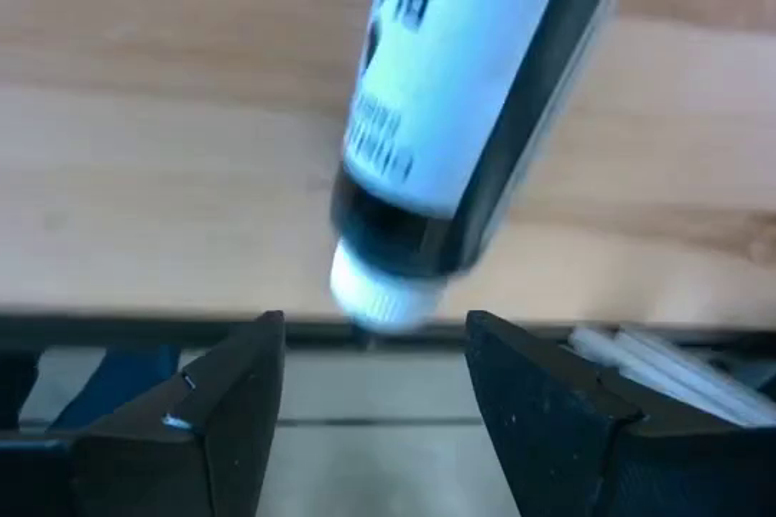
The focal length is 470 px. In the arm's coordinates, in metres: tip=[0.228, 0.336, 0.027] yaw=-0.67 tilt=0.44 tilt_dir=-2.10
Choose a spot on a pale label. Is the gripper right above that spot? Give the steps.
Pale label: pixel (460, 137)
Spot straight below the gripper: (374, 251)
Offset right in the image ~ 0.006 m
Offset up in the image ~ 0.055 m
Image right, in the arm's axes = (cos(yaw), sin(yaw)) = (cos(-0.67), sin(-0.67)) = (0.784, -0.621)
Image up, in the arm's axes = (-sin(yaw), cos(yaw)) = (0.621, 0.784)
Move = offset right * image right + offset up * image up = 0.006 * (0.784, -0.621) + 0.055 * (0.621, 0.784) = (0.039, 0.039) m
Target = tip + move = (0.228, 0.336) + (0.039, 0.039) = (0.267, 0.375) m
Distance to move = sqrt(0.039**2 + 0.039**2) = 0.055 m
Lined up (within 0.02 m)? 0.055 >= 0.02, so no
